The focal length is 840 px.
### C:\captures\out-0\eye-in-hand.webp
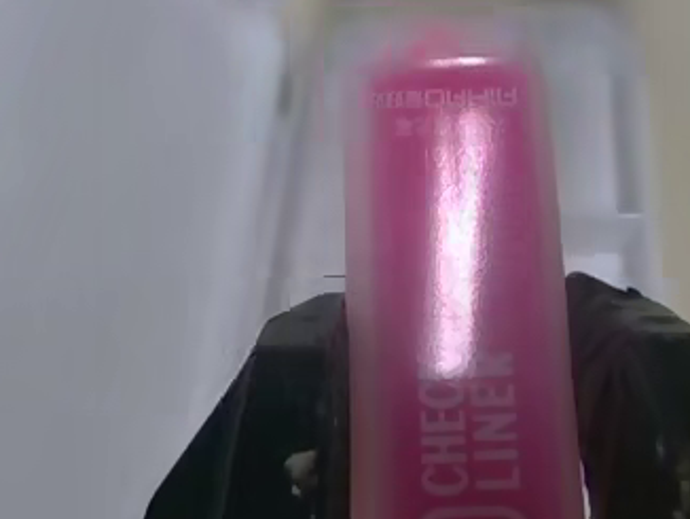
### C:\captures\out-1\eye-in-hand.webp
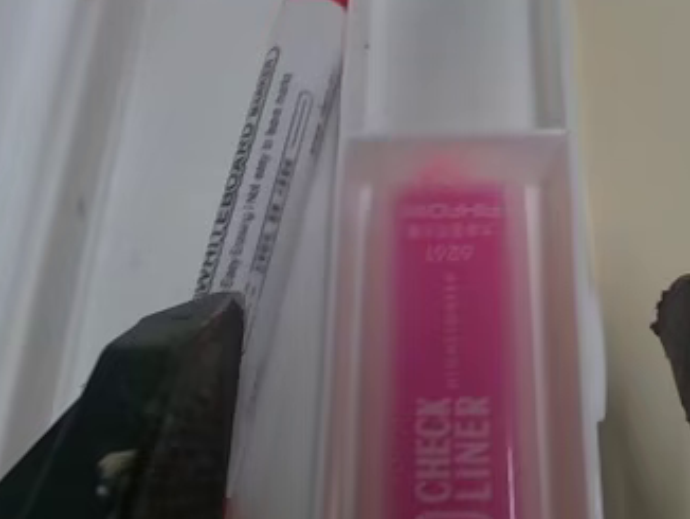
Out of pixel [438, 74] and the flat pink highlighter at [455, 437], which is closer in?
The flat pink highlighter at [455, 437] is closest.
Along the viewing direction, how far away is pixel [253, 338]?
Around 0.135 m.
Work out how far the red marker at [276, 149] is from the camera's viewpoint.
I'd estimate 0.145 m.
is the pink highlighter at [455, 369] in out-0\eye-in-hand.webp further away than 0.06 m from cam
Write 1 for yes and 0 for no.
1
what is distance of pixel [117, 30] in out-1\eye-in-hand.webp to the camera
Depth: 0.165 m.
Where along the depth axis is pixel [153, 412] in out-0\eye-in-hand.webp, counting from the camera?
0.170 m from the camera.
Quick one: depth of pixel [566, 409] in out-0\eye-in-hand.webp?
Maybe 0.087 m.
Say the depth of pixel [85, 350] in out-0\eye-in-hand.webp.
0.160 m or so.
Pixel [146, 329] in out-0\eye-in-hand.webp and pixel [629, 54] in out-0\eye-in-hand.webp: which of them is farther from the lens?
Pixel [629, 54] in out-0\eye-in-hand.webp is farther.
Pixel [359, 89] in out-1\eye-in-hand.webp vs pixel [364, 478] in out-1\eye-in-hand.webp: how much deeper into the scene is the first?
0.034 m farther.
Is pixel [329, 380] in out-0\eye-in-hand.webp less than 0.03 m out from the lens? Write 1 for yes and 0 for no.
0
